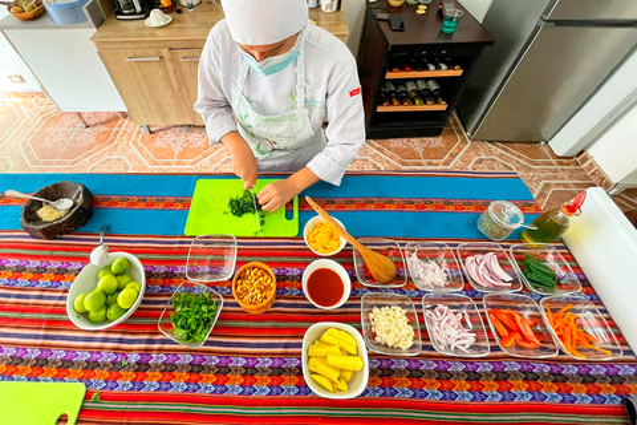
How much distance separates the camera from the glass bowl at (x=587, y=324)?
0.849 meters
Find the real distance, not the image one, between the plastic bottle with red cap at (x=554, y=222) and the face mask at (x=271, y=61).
0.820 meters
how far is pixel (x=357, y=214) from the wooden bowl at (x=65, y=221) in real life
0.783 meters
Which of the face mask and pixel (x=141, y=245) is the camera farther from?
pixel (x=141, y=245)
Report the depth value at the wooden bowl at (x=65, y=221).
0.918 meters
